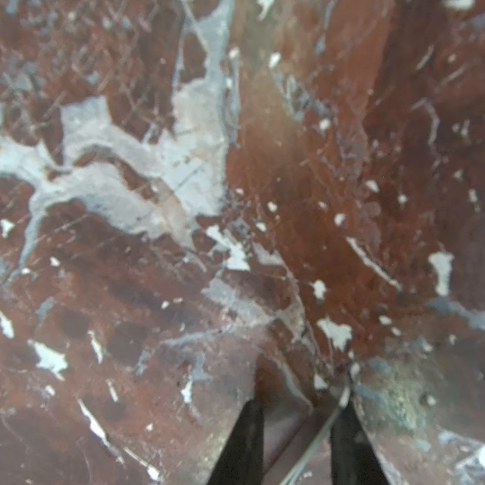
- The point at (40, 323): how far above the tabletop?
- 0.0 inches.
